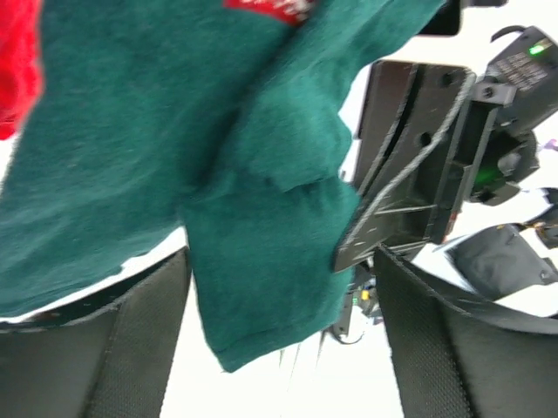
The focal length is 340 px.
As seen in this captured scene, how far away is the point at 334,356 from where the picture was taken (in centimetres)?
43.9

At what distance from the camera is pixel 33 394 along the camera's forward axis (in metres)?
0.061

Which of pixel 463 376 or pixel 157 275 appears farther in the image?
pixel 157 275

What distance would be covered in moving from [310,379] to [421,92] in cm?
34.2

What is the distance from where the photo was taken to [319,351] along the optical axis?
1.407ft

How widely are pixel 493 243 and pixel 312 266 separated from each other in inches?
31.78

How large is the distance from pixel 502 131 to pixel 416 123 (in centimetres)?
11.9

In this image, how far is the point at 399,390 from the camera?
0.383ft

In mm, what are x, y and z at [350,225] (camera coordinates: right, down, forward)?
(31, 7, 160)

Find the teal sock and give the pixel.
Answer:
[262,262]

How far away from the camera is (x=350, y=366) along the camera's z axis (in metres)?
0.447

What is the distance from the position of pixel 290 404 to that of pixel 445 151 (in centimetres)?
30.8

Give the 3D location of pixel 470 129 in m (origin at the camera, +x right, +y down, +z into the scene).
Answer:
(0.109, -0.047, 0.197)

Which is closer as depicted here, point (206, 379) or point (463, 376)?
point (463, 376)

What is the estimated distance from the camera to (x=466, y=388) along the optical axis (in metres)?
0.073

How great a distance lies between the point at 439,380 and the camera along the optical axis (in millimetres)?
86

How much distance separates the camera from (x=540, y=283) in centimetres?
72.5

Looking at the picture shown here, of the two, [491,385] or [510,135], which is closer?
[491,385]
